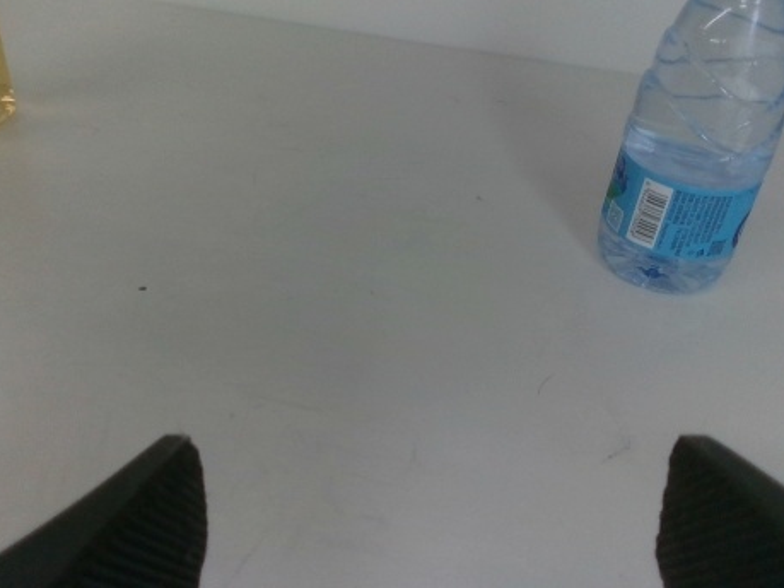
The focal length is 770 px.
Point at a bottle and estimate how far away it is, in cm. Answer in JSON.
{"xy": [707, 118], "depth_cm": 32.3}
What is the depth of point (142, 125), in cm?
46.2
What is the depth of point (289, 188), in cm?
42.3
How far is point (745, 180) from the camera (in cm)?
33.4
